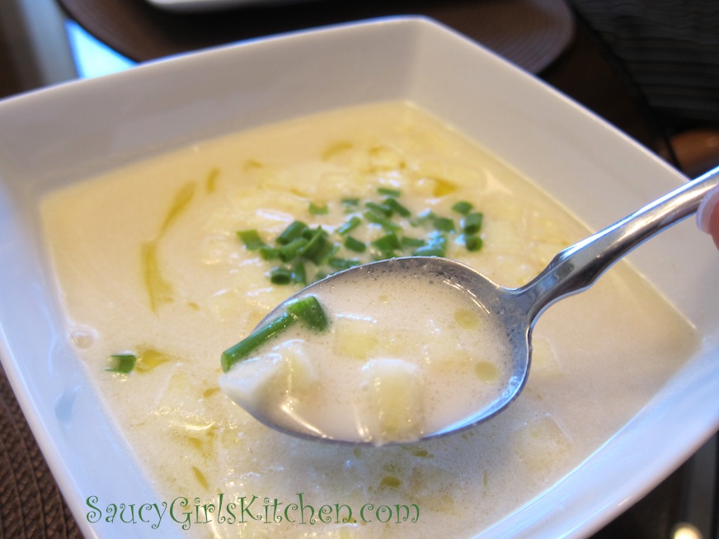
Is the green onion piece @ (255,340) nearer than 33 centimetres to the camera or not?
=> Yes
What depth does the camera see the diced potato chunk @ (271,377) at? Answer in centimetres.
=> About 16.1 centimetres
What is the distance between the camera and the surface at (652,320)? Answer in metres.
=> About 0.209 metres
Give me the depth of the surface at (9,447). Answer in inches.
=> About 6.9 inches
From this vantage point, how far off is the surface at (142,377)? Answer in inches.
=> About 7.1 inches
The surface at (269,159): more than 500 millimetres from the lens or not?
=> No
